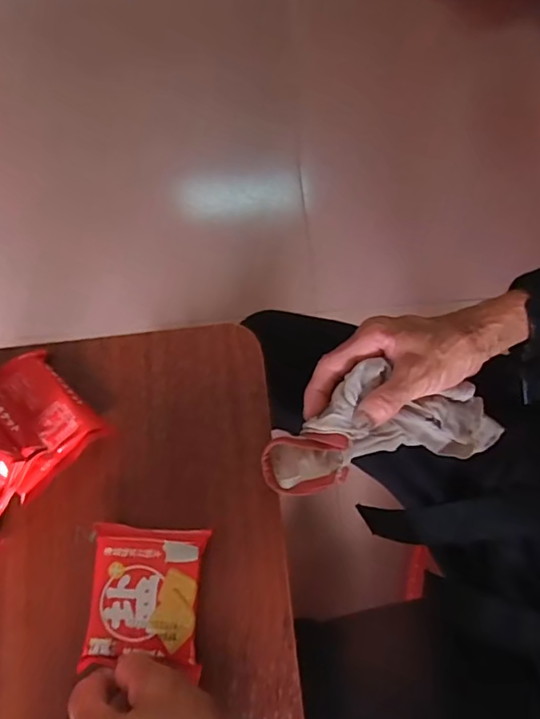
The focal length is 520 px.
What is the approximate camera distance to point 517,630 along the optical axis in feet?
1.222

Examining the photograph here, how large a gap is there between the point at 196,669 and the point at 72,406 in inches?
7.78

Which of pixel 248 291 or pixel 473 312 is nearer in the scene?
pixel 473 312

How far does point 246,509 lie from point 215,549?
1.35 inches

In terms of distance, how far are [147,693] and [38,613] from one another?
0.121 m

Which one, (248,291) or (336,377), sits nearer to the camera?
(336,377)

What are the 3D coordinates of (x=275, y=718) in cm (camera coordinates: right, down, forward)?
(0.3, 23.2, 33.5)

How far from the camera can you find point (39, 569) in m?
0.363

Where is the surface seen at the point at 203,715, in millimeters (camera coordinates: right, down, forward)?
(-34, 181, 263)

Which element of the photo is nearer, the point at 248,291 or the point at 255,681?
the point at 255,681

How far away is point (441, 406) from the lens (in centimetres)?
36.4

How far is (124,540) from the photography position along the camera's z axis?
0.351 meters

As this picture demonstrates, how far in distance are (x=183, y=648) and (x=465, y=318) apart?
29.1 cm

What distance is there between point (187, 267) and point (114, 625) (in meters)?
1.882

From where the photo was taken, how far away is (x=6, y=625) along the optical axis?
34.9 centimetres

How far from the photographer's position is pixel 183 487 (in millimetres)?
379

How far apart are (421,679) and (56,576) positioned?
11.15 inches

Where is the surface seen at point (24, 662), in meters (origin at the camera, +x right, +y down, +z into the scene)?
(-0.163, 0.201, 0.343)

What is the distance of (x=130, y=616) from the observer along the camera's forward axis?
1.106 ft

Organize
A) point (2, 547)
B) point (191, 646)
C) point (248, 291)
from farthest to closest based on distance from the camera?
point (248, 291) → point (2, 547) → point (191, 646)

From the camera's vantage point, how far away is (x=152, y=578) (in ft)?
1.129

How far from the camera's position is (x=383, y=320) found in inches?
14.79

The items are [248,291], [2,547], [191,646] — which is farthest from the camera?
[248,291]
